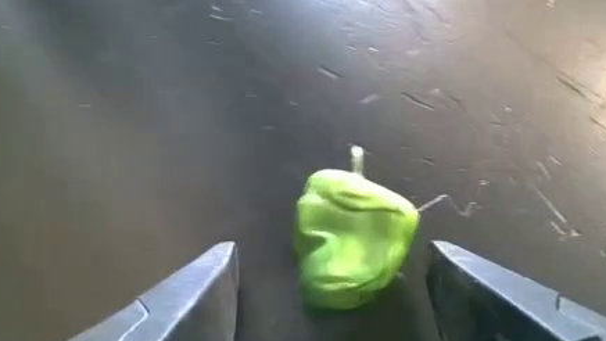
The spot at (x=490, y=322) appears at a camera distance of 8 centimetres.
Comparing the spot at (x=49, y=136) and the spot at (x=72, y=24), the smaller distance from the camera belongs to the spot at (x=49, y=136).
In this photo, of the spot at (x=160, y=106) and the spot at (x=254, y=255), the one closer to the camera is the spot at (x=254, y=255).
